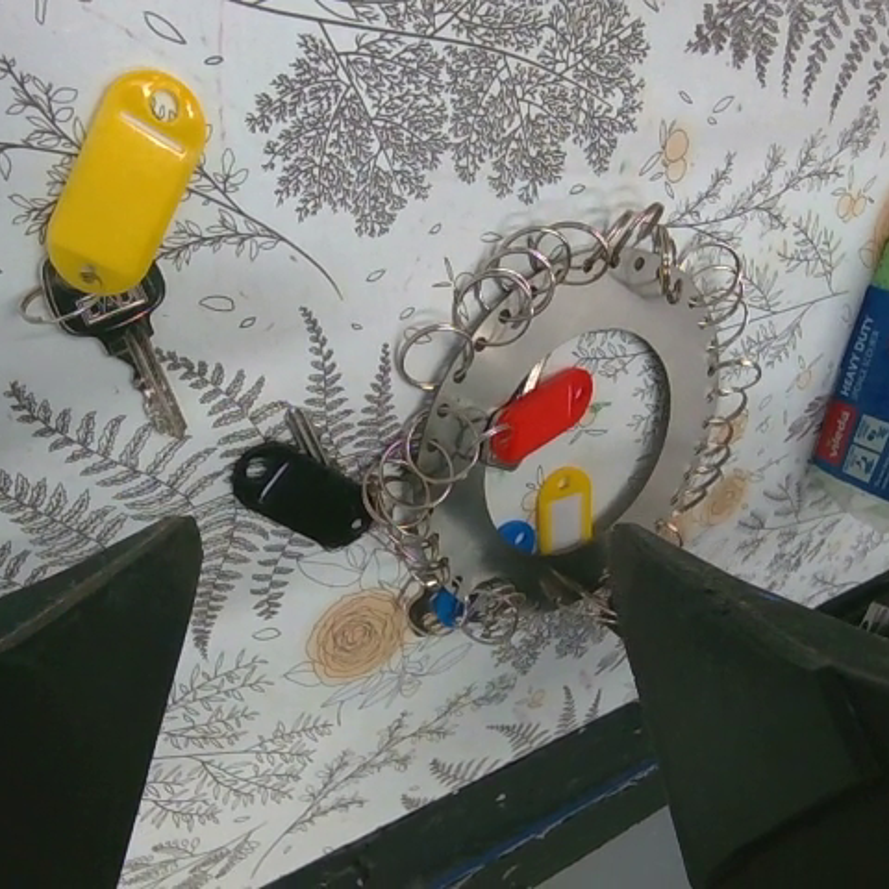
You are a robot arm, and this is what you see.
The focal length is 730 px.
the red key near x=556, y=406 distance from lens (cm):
24
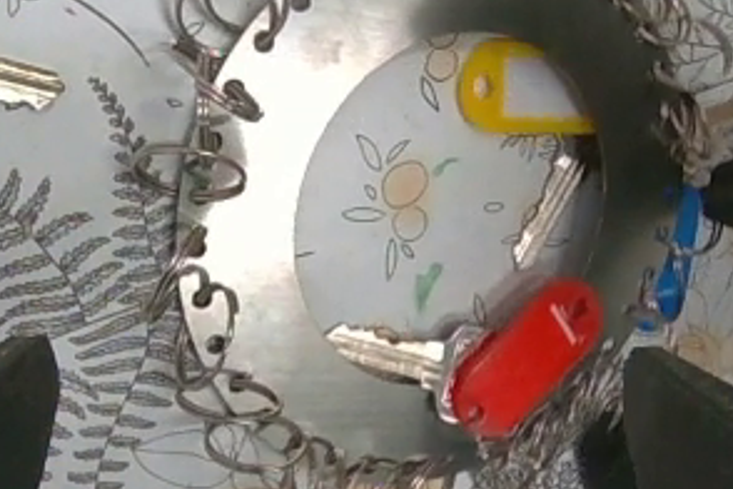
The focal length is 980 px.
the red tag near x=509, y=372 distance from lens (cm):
25
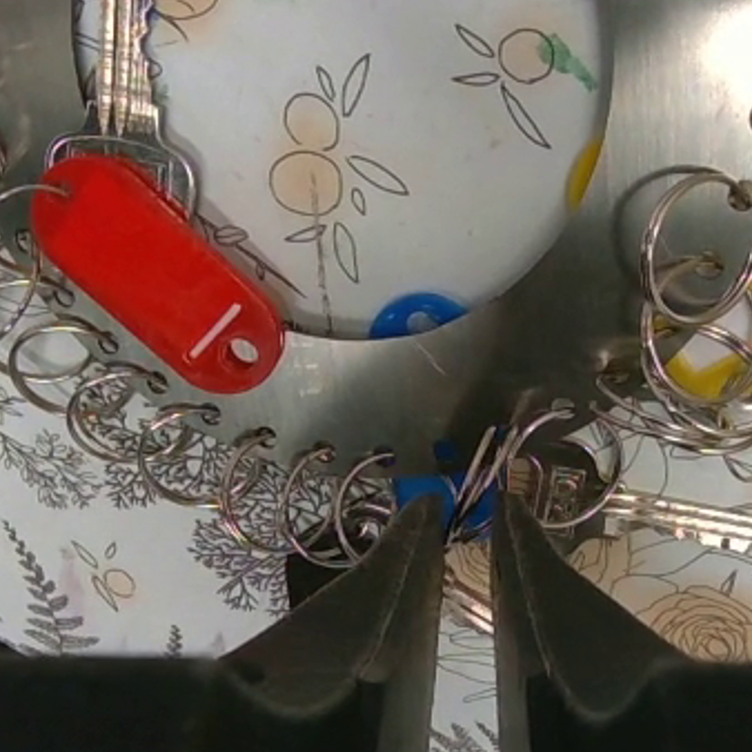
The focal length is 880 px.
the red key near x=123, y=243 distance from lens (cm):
15
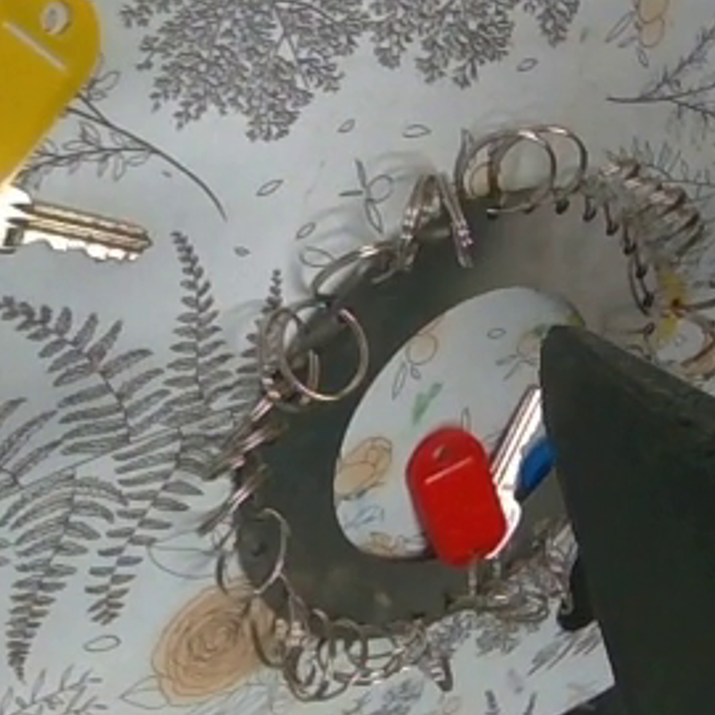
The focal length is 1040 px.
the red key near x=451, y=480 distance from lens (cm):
28
